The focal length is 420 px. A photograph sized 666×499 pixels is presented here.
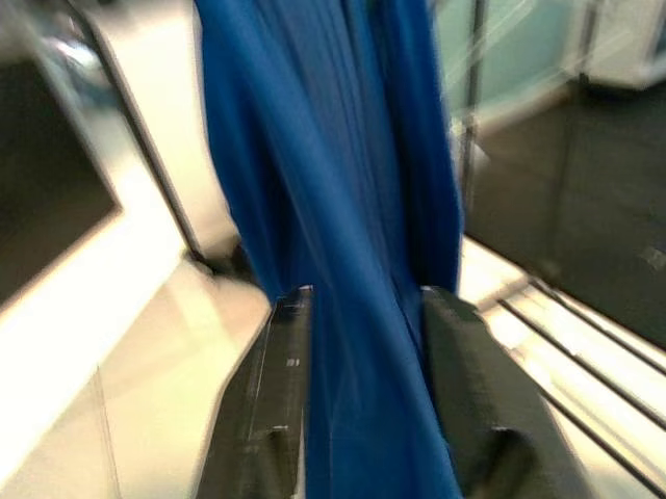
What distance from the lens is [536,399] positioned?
0.07 metres

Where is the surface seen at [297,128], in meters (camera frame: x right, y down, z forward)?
(-0.008, -0.026, 0.094)

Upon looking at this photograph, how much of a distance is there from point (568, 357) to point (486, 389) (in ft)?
3.20

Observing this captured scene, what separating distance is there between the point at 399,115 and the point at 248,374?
8.2 centimetres

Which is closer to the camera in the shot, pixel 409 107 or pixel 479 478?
pixel 479 478

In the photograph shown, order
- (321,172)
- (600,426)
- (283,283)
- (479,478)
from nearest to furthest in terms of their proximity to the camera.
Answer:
(479,478) → (321,172) → (283,283) → (600,426)

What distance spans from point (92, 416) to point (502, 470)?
104.3cm

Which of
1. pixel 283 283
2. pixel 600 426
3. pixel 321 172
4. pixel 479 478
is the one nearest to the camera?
pixel 479 478

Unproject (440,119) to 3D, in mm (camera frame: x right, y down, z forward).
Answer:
(30, -36, 118)

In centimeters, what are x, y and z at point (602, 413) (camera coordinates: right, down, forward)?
(50.6, 31.6, 80.0)

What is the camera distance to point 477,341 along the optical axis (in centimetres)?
7.9

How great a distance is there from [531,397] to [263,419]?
44 millimetres

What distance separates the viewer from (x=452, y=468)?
0.08 meters

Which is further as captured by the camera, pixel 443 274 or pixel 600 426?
pixel 600 426

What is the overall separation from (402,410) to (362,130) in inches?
2.87

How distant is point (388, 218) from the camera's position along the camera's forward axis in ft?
0.40

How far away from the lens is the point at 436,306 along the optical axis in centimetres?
9.1

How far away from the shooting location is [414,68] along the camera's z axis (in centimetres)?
11.6

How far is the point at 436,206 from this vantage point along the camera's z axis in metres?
0.12

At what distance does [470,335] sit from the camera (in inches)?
3.17

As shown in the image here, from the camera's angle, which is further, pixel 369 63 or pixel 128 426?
pixel 128 426

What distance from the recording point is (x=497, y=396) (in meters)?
0.07
